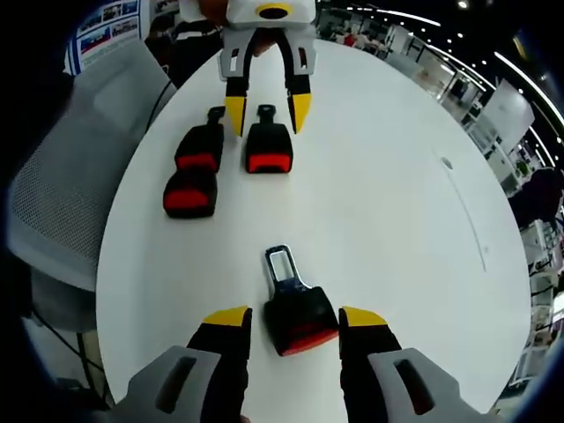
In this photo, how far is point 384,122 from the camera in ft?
1.04

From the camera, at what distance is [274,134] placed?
0.658ft

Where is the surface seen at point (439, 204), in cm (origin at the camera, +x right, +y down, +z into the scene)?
(24.9, -2.4, 23.4)

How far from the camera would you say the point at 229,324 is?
78 mm

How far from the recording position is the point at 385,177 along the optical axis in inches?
9.28

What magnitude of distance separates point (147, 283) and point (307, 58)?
0.28 m

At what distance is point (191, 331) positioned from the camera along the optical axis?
4.88 inches

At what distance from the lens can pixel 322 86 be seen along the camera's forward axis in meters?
0.36

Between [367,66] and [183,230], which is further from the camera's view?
[367,66]

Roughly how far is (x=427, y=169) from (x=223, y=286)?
0.37 meters

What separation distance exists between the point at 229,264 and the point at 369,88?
0.59 m

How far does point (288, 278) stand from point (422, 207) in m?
0.22

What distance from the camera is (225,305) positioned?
0.461 feet

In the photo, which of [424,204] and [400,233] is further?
[424,204]

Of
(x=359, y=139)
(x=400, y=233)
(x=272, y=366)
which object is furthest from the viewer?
(x=359, y=139)

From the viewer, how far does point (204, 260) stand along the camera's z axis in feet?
0.51

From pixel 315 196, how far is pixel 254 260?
0.312 feet

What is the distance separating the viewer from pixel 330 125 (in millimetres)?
274

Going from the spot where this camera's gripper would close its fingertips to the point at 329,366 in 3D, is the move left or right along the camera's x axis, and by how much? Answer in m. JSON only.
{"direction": "right", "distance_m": 0.032}

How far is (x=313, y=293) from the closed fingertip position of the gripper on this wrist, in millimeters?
17

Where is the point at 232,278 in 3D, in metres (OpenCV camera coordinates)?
(-0.049, 0.053, 0.152)

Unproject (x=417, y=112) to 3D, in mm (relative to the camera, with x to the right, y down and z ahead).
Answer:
(415, -341, 422)

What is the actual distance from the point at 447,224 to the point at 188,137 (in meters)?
0.39

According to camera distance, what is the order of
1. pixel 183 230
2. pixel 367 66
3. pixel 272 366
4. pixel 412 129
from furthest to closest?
pixel 367 66 > pixel 412 129 > pixel 183 230 > pixel 272 366

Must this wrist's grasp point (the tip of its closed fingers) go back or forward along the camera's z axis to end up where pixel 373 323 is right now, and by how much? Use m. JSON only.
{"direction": "back", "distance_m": 0.050}

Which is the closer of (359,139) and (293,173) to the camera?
(293,173)

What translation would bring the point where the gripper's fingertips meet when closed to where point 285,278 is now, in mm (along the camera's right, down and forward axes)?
(-6, -9, 32)
